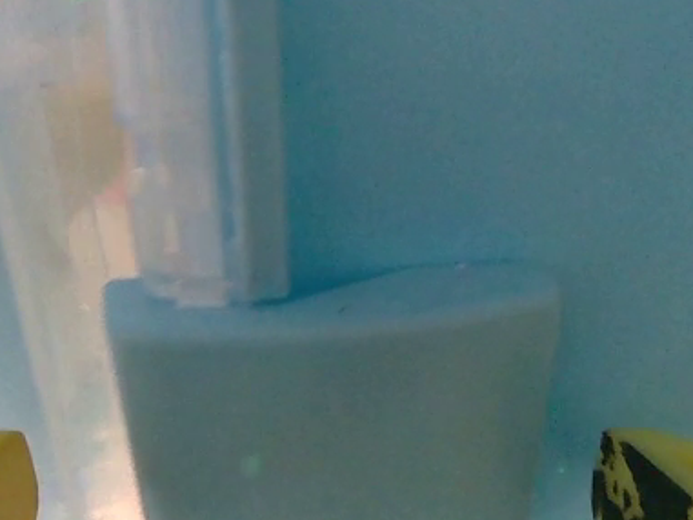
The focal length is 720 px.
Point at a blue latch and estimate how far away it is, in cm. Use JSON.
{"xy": [328, 442], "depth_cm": 8.9}
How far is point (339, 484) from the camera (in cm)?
9.1
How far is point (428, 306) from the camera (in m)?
0.085
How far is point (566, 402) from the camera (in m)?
0.100
